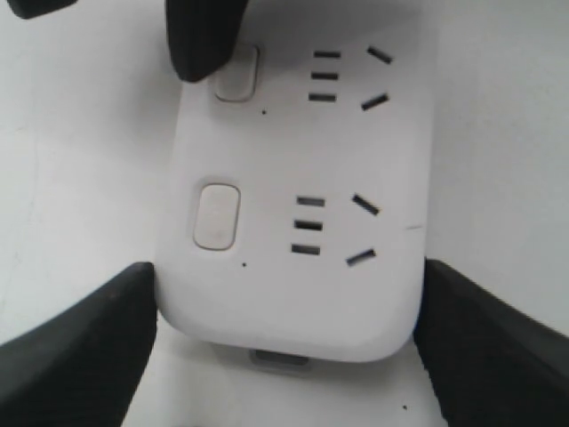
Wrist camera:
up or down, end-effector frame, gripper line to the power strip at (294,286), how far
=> Target offset 0.5 inches up.
